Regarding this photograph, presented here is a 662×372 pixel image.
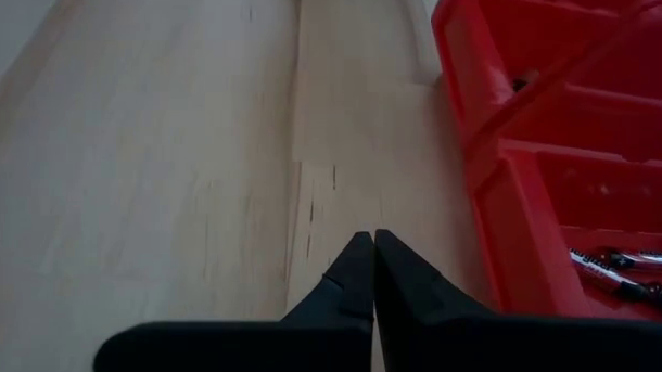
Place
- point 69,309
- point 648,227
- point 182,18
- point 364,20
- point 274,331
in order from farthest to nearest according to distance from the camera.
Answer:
1. point 364,20
2. point 182,18
3. point 648,227
4. point 69,309
5. point 274,331

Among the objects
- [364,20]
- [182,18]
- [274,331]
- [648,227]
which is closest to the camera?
[274,331]

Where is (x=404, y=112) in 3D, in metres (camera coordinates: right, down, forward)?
(0.043, -0.043, 0.205)

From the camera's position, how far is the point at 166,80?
185mm

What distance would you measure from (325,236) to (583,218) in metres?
0.12

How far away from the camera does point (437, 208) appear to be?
0.17 meters

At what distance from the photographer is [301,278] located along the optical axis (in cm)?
14.3

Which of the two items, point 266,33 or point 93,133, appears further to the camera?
point 266,33

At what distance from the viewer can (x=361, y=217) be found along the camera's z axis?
16.3 centimetres

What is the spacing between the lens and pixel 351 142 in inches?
7.33

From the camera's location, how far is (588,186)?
0.15m

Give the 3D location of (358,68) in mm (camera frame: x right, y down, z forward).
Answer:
(17, -72, 218)

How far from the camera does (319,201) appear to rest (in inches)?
6.45

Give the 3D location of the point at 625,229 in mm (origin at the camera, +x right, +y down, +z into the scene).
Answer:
(147, 22, 175)

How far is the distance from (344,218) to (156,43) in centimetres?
14.6

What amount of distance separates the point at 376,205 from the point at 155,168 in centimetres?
10.2

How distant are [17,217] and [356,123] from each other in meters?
0.15

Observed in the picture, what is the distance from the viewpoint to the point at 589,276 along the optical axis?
15.7cm

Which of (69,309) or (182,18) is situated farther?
(182,18)

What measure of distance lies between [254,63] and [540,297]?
179 mm

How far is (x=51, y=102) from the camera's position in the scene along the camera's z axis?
0.541 ft

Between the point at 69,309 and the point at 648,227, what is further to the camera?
the point at 648,227

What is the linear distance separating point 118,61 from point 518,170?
7.87 inches
